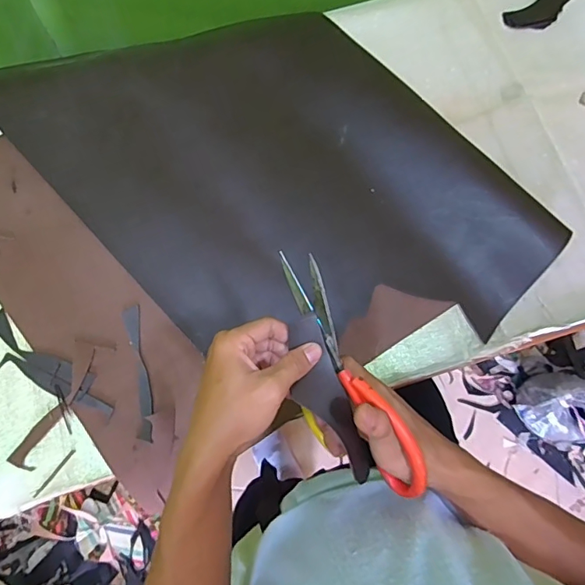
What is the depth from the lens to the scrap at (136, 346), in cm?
59.5
